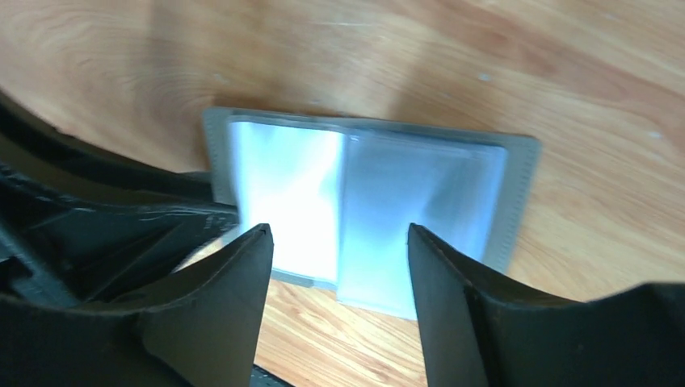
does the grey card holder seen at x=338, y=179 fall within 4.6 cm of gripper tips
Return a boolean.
true
